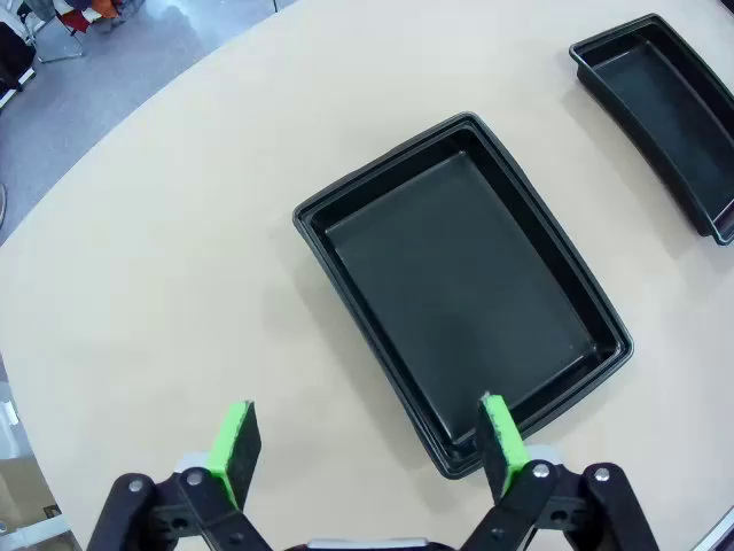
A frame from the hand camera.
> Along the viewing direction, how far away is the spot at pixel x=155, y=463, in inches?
10
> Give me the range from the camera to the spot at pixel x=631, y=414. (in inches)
9
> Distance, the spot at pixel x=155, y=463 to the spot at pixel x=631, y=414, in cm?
35
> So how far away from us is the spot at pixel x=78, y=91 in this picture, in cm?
142
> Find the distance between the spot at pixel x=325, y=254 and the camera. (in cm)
24
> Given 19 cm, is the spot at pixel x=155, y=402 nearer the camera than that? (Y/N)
N.
